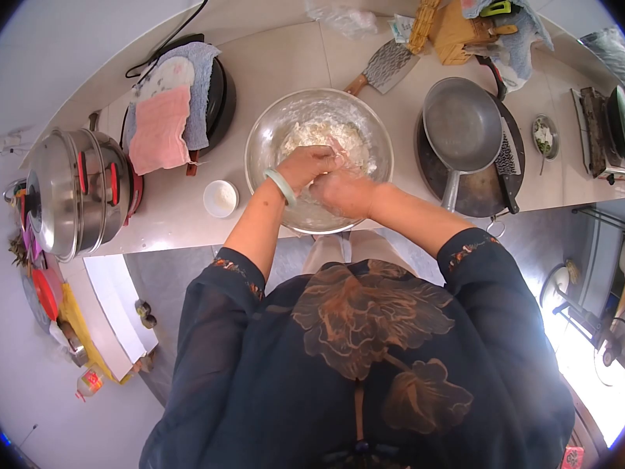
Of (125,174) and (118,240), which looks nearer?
(125,174)

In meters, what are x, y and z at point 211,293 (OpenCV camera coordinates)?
(-0.130, 0.077, 0.286)

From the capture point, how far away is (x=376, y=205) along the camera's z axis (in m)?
0.353

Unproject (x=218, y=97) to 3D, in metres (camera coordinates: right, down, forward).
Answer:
(-0.198, -0.288, 0.418)

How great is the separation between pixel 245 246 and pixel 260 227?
0.111 ft

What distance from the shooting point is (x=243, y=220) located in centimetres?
33.8

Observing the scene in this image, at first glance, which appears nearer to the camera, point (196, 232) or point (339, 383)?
point (339, 383)

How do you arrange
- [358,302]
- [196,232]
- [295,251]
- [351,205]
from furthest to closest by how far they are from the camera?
1. [295,251]
2. [196,232]
3. [351,205]
4. [358,302]

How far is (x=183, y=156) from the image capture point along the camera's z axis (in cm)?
41.6

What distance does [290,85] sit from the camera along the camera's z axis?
50.9 cm

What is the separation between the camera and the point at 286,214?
1.791 ft

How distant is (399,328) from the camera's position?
0.208m

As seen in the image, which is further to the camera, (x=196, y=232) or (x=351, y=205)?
(x=196, y=232)

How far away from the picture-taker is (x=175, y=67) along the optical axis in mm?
379

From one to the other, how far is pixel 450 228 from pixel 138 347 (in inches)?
73.74

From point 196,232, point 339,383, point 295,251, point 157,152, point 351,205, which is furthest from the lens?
point 295,251

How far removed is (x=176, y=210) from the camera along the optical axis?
0.607 metres

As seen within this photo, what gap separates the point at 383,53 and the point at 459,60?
0.664 feet

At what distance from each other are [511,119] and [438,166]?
0.921 ft

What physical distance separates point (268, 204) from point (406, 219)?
0.201 m

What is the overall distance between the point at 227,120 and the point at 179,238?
37.1 cm

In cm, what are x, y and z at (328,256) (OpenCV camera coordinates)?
(5.3, 7.1, 78.8)

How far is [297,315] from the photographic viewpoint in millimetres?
237
